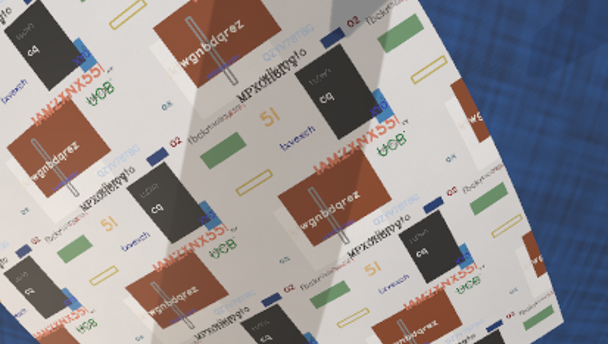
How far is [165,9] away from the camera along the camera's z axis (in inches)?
6.17

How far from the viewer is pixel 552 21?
16.9cm

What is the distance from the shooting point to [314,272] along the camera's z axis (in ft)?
0.65

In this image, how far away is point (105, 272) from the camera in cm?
19.0

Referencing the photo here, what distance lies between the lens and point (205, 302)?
0.20 m

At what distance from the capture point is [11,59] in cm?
15.6

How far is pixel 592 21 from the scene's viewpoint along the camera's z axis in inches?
6.71

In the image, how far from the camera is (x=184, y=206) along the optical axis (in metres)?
0.18

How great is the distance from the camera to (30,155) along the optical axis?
17.0 cm
